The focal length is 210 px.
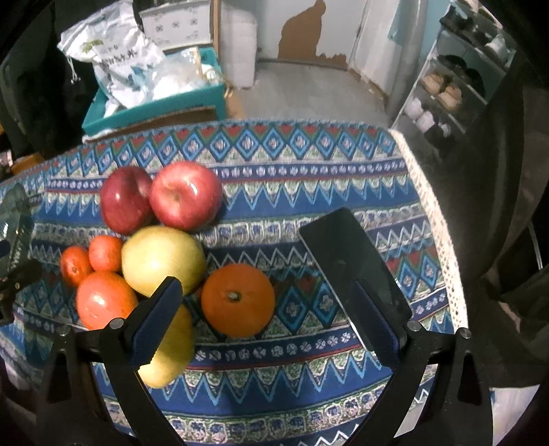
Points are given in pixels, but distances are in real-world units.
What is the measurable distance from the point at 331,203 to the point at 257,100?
2.992ft

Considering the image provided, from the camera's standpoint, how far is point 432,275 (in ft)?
0.646

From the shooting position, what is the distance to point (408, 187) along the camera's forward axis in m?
0.251

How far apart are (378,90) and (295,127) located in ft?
4.588

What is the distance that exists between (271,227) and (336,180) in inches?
4.36

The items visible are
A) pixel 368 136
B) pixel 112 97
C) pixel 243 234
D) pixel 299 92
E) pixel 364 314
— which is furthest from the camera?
pixel 299 92

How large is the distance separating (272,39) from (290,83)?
0.438 m

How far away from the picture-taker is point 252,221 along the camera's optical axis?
0.237 metres

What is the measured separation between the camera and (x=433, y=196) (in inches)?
9.38

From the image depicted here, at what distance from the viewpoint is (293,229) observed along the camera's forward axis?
0.236 metres

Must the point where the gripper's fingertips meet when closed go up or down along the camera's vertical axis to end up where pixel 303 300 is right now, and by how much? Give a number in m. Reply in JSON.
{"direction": "down", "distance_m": 0.043}

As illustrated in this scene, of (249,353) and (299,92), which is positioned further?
(299,92)

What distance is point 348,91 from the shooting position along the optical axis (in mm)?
1099

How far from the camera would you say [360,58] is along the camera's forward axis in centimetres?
112.6

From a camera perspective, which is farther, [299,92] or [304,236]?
[299,92]

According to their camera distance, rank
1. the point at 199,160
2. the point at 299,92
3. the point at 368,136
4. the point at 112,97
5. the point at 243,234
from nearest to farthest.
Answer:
the point at 243,234 < the point at 199,160 < the point at 368,136 < the point at 112,97 < the point at 299,92

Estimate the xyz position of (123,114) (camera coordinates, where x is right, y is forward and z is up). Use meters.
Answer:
(-0.304, 0.333, 0.230)

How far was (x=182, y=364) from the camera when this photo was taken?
126 mm

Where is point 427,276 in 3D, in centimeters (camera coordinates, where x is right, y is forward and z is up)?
(20.0, 19.9, -6.7)

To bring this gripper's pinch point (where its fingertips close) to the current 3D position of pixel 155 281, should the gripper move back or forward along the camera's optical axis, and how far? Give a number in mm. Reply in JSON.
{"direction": "forward", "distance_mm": 19}

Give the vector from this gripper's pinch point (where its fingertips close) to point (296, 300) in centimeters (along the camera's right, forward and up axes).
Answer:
(3.0, 7.1, -4.2)

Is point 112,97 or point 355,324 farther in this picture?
point 112,97

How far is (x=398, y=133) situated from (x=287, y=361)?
1.236 feet

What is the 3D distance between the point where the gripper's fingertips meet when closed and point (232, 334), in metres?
0.064

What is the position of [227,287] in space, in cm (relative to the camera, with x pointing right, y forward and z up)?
(-2.9, 15.6, -5.0)

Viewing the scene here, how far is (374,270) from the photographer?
205 mm

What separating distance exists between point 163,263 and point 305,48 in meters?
1.653
